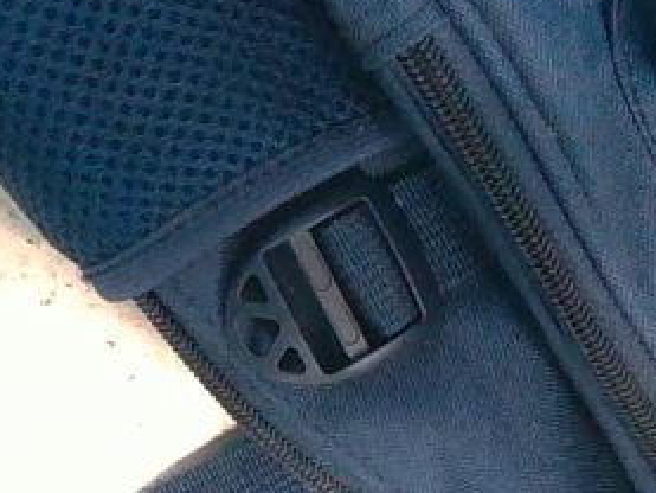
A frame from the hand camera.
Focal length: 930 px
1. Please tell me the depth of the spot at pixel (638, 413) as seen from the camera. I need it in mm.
166 millimeters.
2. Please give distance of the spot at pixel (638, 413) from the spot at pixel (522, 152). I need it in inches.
2.2 inches.
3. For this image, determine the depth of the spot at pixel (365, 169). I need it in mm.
165 millimeters.
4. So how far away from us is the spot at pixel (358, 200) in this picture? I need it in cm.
16.5 centimeters.
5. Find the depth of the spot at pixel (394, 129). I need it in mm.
160 millimeters.
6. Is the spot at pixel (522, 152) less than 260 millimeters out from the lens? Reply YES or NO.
YES.
